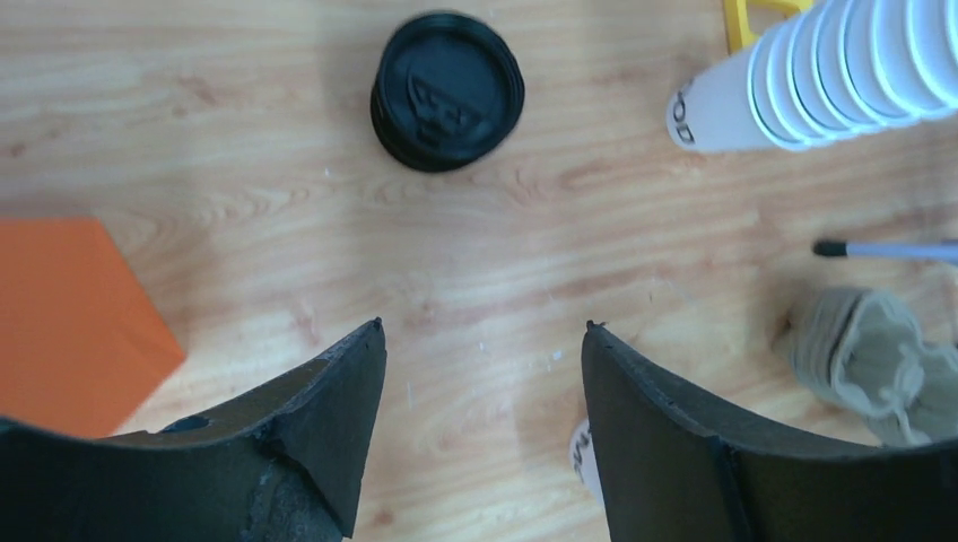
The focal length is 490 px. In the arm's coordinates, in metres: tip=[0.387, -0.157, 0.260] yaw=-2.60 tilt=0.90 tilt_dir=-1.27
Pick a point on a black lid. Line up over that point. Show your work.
Black lid: pixel (450, 89)
Where the gripper would land: (396, 288)
Offset right in the picture ~ 0.026 m
Offset up in the picture ~ 0.132 m
Picture right, in the arm's axes = (cos(yaw), sin(yaw)) = (cos(-2.60), sin(-2.60)) = (-0.857, -0.516)
Picture up, in the arm's axes = (-sin(yaw), cos(yaw)) = (0.516, -0.857)
Move = offset right * picture right + offset up * picture up = 0.026 * (-0.857, -0.516) + 0.132 * (0.516, -0.857) = (0.046, -0.127) m
Goal = tip + move = (0.387, -0.157) + (0.046, -0.127) = (0.433, -0.284) m
Length of the move = sqrt(0.046**2 + (-0.127)**2) = 0.135 m
Lined up before the move (within 0.02 m)? 0.135 >= 0.02, so no
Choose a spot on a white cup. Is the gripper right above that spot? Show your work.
White cup: pixel (812, 96)
Where the gripper would land: (396, 288)
Offset right in the picture ~ 0.237 m
Offset up in the picture ~ 0.126 m
Picture right, in the arm's axes = (cos(yaw), sin(yaw)) = (cos(-2.60), sin(-2.60)) = (-0.857, -0.516)
Picture up, in the arm's axes = (-sin(yaw), cos(yaw)) = (0.516, -0.857)
Move = offset right * picture right + offset up * picture up = 0.237 * (-0.857, -0.516) + 0.126 * (0.516, -0.857) = (-0.138, -0.230) m
Goal = tip + move = (0.387, -0.157) + (-0.138, -0.230) = (0.249, -0.387) m
Length of the move = sqrt((-0.138)**2 + (-0.230)**2) = 0.268 m
Lined up (within 0.02 m)? 0.268 >= 0.02, so no
